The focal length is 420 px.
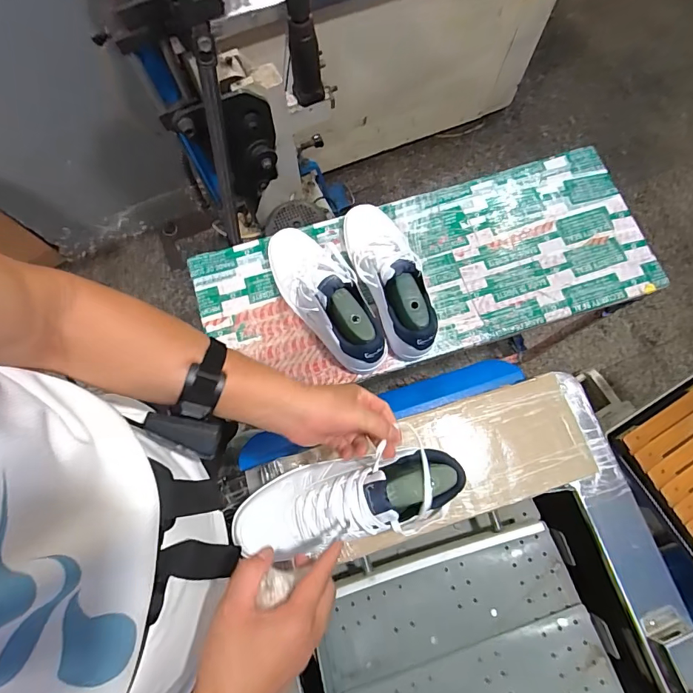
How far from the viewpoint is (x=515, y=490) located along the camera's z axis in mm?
598

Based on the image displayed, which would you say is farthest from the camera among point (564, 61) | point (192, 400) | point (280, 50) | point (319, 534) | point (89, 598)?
point (564, 61)

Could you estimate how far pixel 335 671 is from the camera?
60.9 centimetres

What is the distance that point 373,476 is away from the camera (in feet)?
1.590

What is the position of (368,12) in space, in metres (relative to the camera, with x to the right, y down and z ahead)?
(0.056, -0.854, 1.063)

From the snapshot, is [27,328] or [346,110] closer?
[27,328]

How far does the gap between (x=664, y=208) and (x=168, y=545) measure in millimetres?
1926

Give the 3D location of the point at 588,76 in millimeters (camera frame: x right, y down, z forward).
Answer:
(985, -1100, 1692)

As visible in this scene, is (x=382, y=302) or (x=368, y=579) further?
(x=382, y=302)

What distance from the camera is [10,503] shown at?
240 millimetres

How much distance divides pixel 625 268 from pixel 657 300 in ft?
2.968

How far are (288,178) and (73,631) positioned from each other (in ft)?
3.433

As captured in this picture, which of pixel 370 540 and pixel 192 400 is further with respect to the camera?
pixel 370 540

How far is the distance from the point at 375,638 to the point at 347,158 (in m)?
1.471

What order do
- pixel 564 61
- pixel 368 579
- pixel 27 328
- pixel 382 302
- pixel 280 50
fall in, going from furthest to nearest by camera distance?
1. pixel 564 61
2. pixel 280 50
3. pixel 382 302
4. pixel 368 579
5. pixel 27 328

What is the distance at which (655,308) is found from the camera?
145.4 cm

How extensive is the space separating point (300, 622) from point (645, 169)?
1.955 m

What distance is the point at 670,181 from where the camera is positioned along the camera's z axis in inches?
62.32

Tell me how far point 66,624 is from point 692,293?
1.828m

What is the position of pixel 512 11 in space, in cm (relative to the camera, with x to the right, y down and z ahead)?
(48.5, -97.7, 121.1)

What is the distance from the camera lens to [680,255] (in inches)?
58.79

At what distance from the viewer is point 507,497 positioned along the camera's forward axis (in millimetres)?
595

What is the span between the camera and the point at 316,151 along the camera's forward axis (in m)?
1.466
